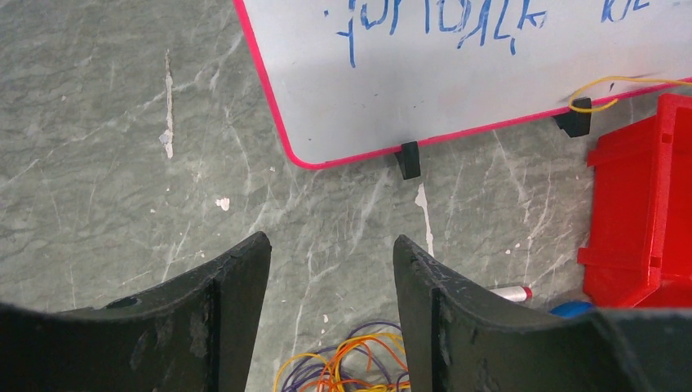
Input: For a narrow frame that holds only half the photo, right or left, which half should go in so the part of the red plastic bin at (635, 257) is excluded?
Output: left
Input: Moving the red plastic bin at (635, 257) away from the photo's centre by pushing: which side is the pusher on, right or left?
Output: left
